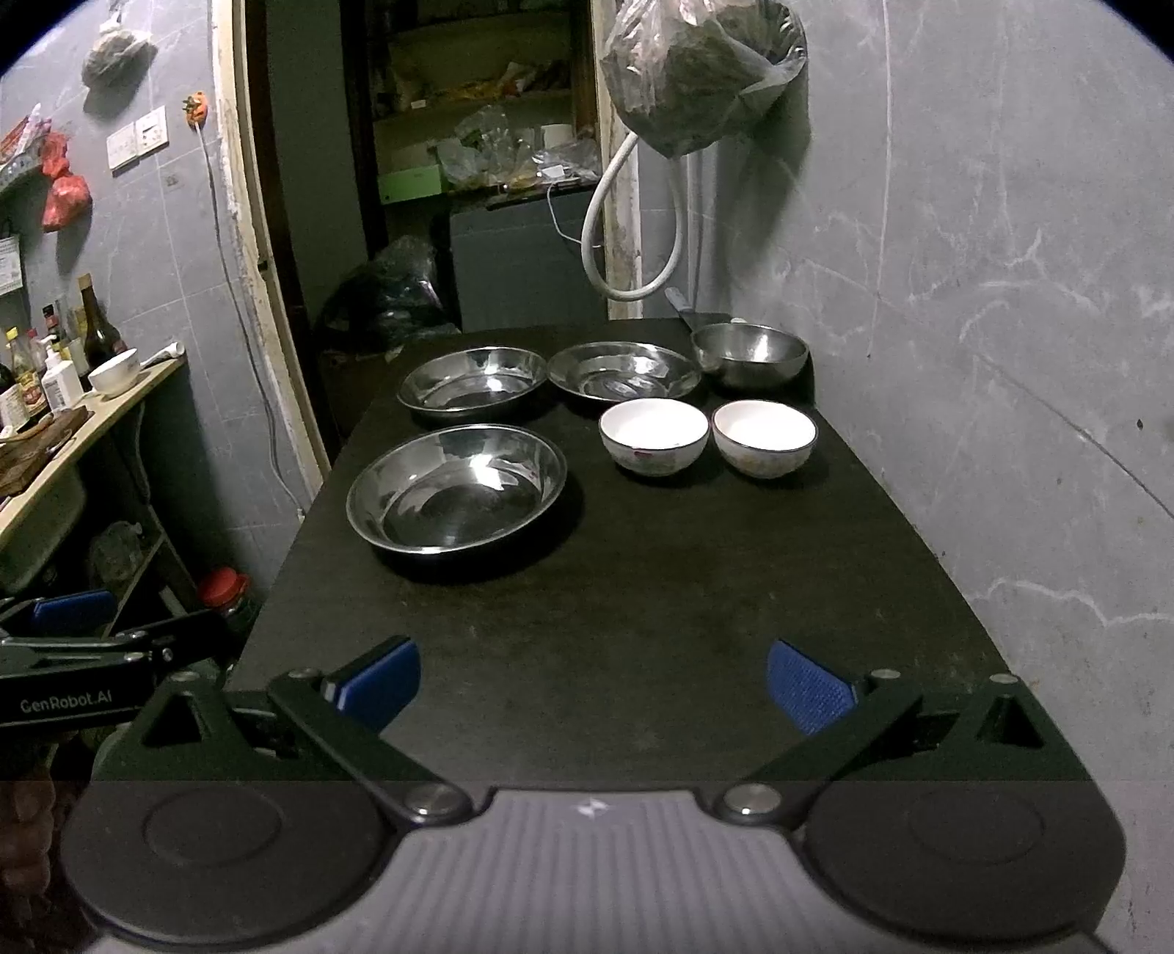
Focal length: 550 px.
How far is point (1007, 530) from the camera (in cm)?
26.8
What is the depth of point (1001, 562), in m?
0.274
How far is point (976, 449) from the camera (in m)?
0.293
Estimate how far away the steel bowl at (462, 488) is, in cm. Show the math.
Real span: about 16.9 cm
Edges: (350, 522), (563, 456)
Span in the image = sqrt((563 - 350)^2 + (522 - 456)^2) = 223 px
Depth = focal length * real span / span in the image = 550 * 16.9 / 223 = 41.7 cm
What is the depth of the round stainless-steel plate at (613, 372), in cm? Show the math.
Real span: about 15.9 cm
Edges: (549, 372), (699, 372)
Span in the image = 699 - 549 = 150 px
Depth = focal length * real span / span in the image = 550 * 15.9 / 150 = 58.3 cm
